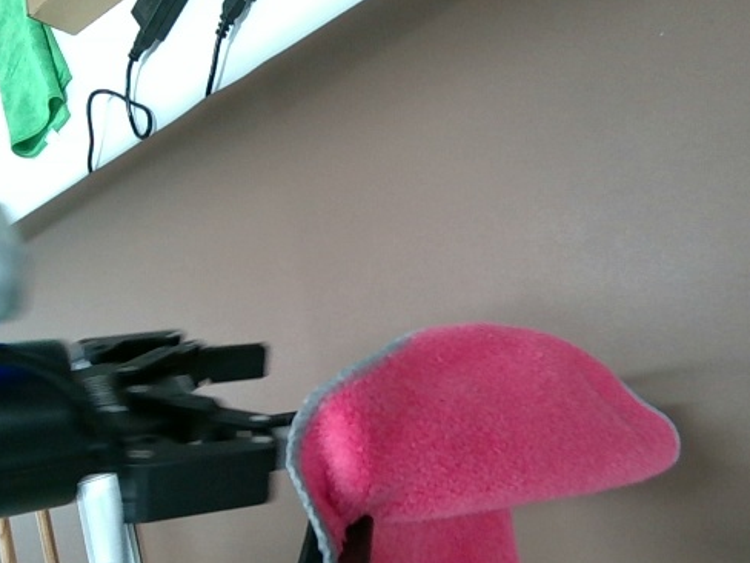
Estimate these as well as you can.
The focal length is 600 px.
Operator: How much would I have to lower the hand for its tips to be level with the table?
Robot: 368 millimeters
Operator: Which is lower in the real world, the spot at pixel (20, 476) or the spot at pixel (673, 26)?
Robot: the spot at pixel (673, 26)
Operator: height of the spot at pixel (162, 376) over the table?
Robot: 306 millimeters
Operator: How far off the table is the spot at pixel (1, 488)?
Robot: 383 millimeters
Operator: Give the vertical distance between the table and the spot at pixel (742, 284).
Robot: 0 millimeters
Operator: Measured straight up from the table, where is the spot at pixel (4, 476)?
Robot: 382 millimeters
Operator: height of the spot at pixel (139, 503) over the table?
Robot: 349 millimeters
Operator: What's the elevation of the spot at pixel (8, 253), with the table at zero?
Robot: 379 millimeters
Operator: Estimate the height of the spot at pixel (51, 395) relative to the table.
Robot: 363 millimeters
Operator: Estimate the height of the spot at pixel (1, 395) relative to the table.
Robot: 380 millimeters
